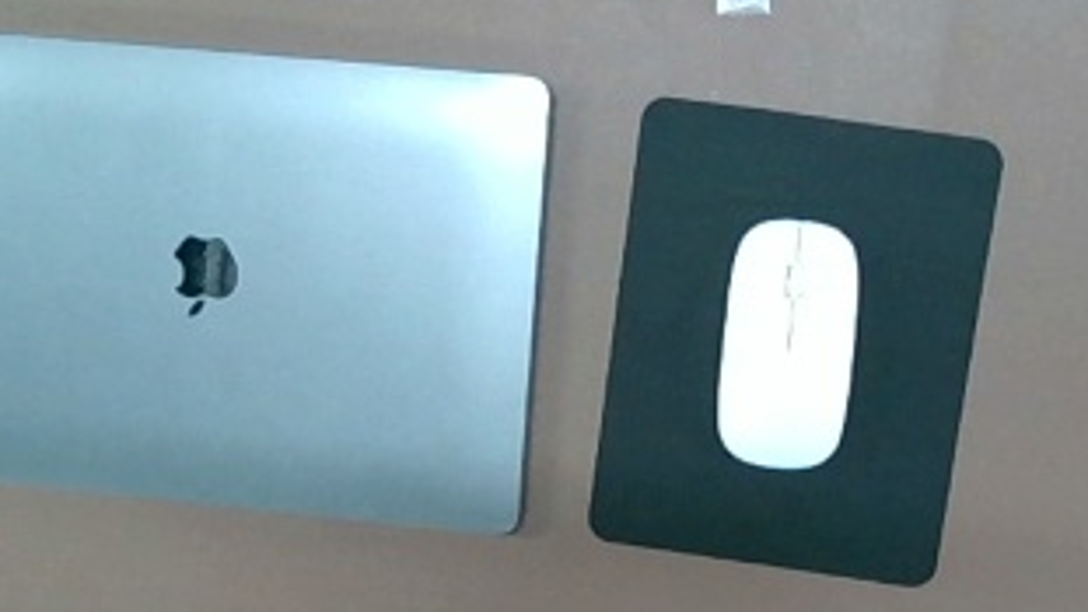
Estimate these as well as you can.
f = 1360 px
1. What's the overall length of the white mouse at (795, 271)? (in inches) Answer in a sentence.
At its longest, the white mouse at (795, 271) measures roughly 4.4in.
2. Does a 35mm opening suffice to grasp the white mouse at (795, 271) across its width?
No.
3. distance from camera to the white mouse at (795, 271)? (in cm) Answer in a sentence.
From the viewpoint of this photo, the white mouse at (795, 271) is 61.7cm away.
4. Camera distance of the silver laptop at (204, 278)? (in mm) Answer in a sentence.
The estimated depth of the silver laptop at (204, 278) from the camera is 627mm.
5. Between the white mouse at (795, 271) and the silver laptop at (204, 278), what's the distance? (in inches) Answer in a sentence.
The segment joining the white mouse at (795, 271) and the silver laptop at (204, 278) has a length of 10.7in.
